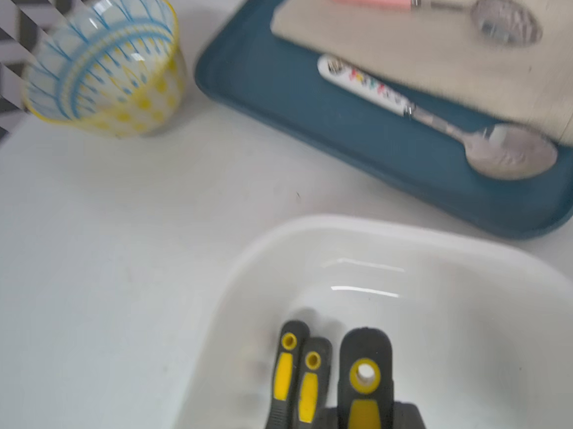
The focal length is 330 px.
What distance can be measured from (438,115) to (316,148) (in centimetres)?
8.8

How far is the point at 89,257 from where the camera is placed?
27.4 cm

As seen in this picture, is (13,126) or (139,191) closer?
(139,191)

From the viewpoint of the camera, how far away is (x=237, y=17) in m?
0.318

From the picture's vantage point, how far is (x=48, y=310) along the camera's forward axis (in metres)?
0.267

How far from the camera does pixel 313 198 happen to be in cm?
23.2

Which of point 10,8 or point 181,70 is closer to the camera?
point 181,70

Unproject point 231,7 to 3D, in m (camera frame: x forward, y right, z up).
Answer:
(0.348, -0.050, 0.190)

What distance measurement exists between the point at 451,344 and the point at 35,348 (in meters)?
0.276

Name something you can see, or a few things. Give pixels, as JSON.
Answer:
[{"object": "box", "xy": [385, 232]}]

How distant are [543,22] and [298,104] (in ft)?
0.593

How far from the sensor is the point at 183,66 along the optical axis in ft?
0.960

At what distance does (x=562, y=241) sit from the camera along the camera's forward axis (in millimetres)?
171

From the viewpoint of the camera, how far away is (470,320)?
0.165 metres

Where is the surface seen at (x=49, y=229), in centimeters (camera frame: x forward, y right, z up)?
(29.8, -18.4, -1.2)

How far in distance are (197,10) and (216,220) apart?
22.9cm

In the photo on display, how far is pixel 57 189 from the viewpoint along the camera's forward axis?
314mm

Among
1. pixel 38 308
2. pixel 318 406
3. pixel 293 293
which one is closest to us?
pixel 318 406
